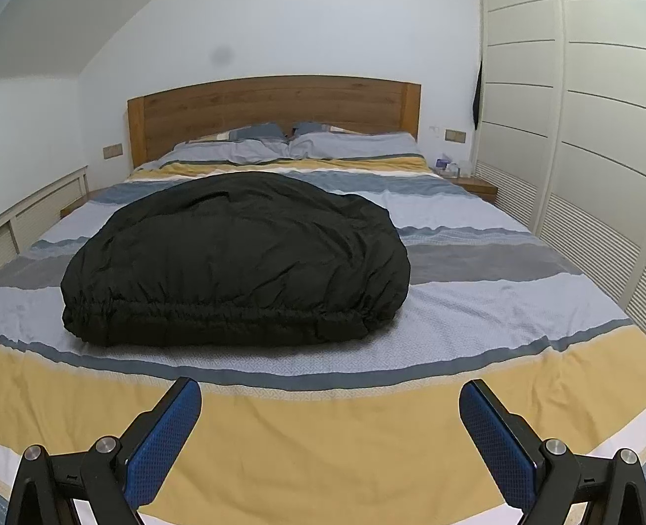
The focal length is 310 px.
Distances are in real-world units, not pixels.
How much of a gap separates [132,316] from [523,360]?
516 mm

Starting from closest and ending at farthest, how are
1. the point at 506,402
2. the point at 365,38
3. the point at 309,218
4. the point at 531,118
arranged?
the point at 506,402, the point at 309,218, the point at 531,118, the point at 365,38

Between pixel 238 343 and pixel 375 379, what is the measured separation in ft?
0.547

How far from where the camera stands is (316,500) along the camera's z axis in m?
0.204

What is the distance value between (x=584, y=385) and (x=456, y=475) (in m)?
0.266

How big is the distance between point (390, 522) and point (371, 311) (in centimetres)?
23.4

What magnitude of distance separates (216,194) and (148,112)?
163.3 cm

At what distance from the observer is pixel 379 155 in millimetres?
1526

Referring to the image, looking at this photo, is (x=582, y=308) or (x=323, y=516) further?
(x=582, y=308)

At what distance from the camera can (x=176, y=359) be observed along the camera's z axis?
34.0 centimetres

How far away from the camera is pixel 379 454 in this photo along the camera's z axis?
245 millimetres

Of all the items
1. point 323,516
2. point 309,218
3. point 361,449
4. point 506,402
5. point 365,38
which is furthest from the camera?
point 365,38

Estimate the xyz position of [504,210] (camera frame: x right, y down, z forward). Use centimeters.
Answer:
(114.8, -35.9, 169.4)

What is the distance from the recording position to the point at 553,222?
4.229ft

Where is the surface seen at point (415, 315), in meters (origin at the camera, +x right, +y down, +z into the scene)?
(0.132, 0.075, 0.420)

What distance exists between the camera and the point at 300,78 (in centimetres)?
160.1

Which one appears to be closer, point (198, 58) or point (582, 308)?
point (582, 308)

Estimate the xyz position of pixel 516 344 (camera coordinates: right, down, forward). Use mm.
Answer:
(282, 114, 369)

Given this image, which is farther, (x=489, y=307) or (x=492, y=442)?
(x=489, y=307)

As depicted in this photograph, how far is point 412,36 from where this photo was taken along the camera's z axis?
5.000 ft

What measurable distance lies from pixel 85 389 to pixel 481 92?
244.1 cm

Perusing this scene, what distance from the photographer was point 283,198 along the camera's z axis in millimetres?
512

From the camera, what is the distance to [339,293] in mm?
345
